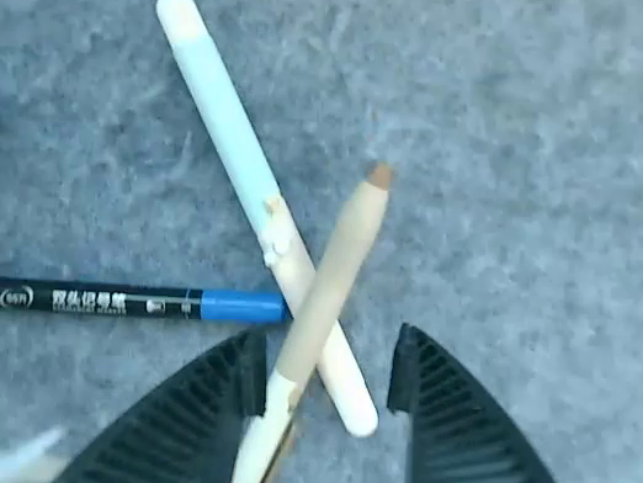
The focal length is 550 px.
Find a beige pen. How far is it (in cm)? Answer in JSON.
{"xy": [351, 240], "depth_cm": 15.7}
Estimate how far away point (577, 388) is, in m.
0.171
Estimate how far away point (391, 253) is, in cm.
17.2
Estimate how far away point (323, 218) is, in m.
0.172
